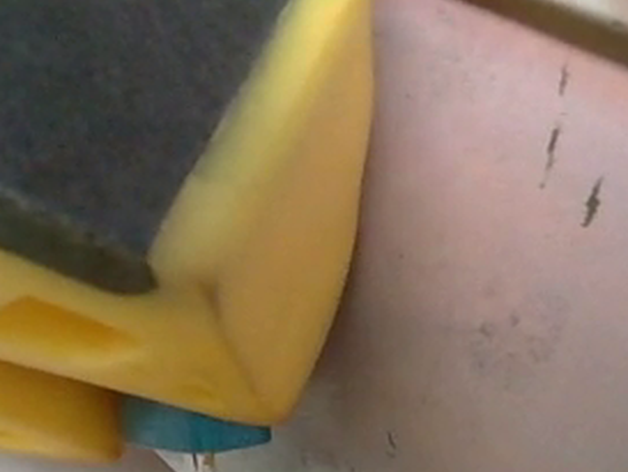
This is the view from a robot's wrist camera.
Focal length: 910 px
Tell me if the point at [123, 12] is nearer to the camera than 30 mm. No
Of the point at [366, 150] and the point at [44, 238], which sits deeper in the scene? point at [366, 150]
how far away is the point at [261, 109] from the camera in this shot
I need it in millimeters. Digits only. 56
